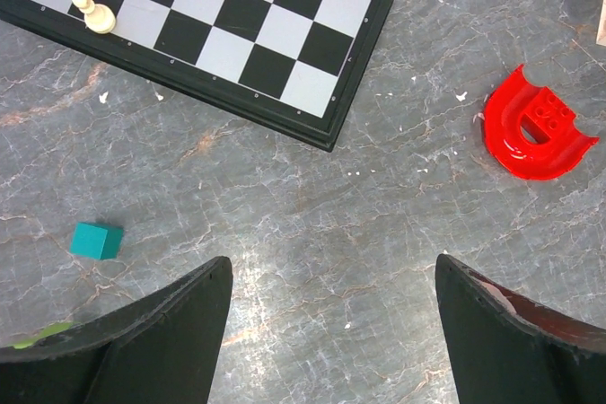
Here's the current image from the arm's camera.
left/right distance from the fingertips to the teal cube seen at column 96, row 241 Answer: Left: 18.6 cm.
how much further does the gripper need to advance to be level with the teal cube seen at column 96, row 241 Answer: 9.8 cm.
